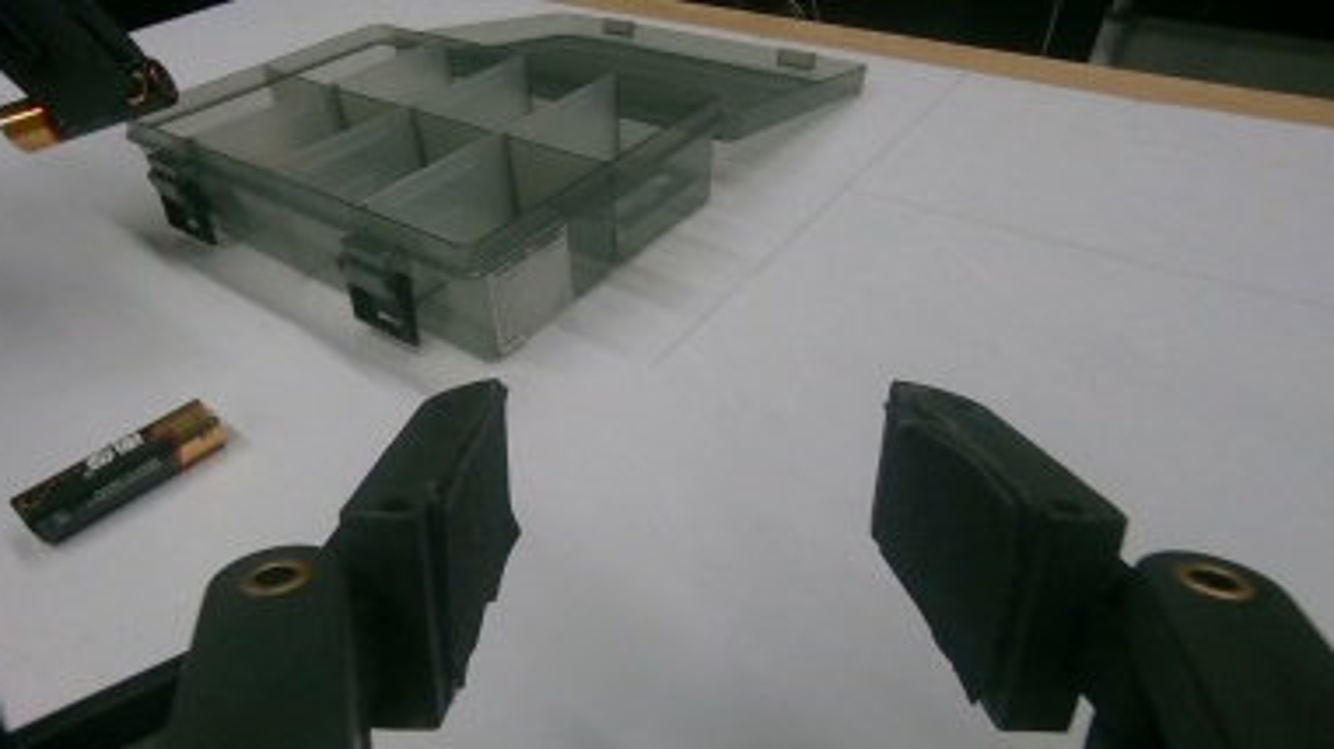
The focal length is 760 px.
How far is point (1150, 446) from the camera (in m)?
0.200
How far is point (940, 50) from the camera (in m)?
0.427
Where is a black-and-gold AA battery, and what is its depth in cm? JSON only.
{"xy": [162, 446], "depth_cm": 19.8}
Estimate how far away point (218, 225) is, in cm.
29.3
